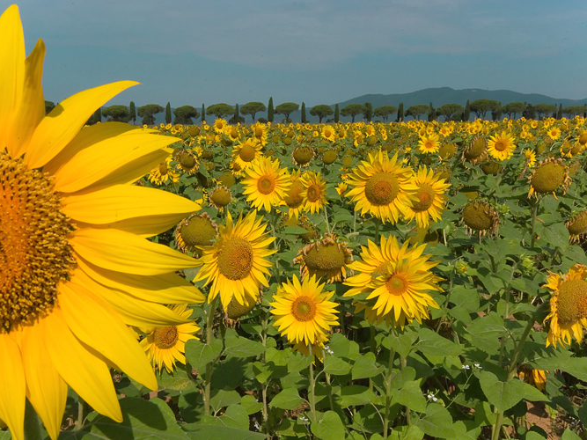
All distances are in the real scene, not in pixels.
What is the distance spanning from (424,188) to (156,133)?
3410mm

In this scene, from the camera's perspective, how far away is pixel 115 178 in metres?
0.92

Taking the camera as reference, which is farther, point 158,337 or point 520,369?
point 520,369

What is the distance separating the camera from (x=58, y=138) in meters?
0.87

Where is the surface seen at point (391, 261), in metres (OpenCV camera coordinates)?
(0.63, 0.27, 2.59)

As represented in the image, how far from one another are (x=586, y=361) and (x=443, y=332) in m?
1.25

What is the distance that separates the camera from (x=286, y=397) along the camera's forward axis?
8.05ft

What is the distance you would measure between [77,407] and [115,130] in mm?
1032

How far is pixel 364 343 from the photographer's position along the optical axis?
372 centimetres

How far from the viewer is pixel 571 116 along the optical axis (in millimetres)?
42489

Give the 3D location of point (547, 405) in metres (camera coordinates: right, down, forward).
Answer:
(2.00, 1.46, 3.17)

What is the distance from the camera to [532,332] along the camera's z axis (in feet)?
9.68

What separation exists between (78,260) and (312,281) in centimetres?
192

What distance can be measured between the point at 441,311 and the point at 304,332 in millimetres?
1072

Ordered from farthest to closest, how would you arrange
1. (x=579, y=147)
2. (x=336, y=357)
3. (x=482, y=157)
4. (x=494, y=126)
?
(x=494, y=126)
(x=579, y=147)
(x=482, y=157)
(x=336, y=357)

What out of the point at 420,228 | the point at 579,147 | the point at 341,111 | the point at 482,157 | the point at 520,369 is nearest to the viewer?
the point at 520,369

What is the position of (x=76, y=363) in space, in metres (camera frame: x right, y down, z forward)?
(-0.46, 0.31, 0.83)

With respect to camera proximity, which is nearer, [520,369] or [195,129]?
[520,369]

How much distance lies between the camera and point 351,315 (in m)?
4.57

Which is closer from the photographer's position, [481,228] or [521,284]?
[521,284]

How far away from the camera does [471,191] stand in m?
4.90

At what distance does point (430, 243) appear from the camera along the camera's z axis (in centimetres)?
396

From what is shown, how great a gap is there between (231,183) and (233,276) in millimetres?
3628
